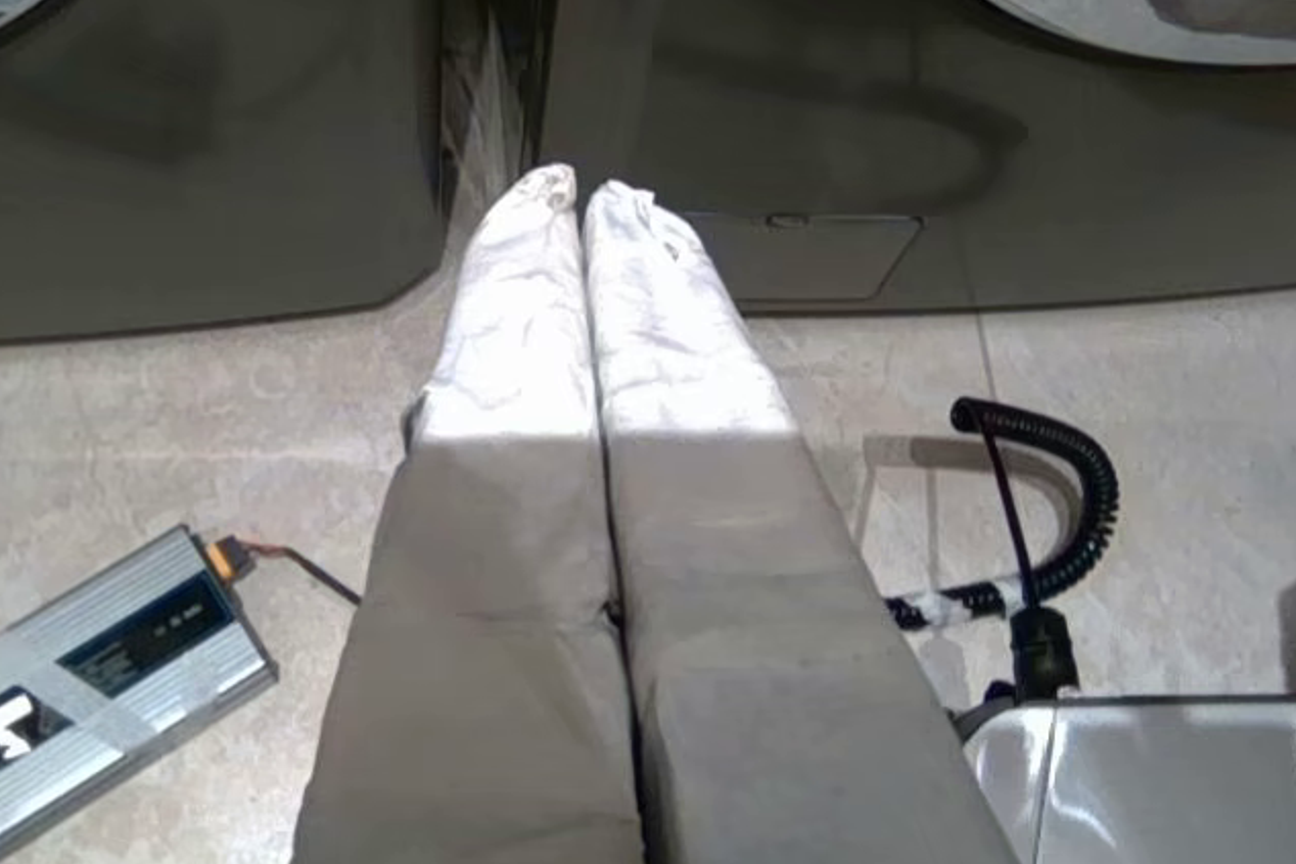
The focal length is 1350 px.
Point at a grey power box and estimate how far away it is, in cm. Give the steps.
Location: (105, 679)
Edges: (10, 628), (107, 787)
Apparent size = √((107 - 10)² + (787 - 628)²) = 186 px
Physical size ≈ 10.4 cm
Depth = focal length · physical size / apparent size = 1350 · 10.4 / 186 = 75.5 cm
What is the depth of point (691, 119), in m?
0.68
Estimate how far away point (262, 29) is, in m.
0.61
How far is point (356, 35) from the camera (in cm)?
62.7
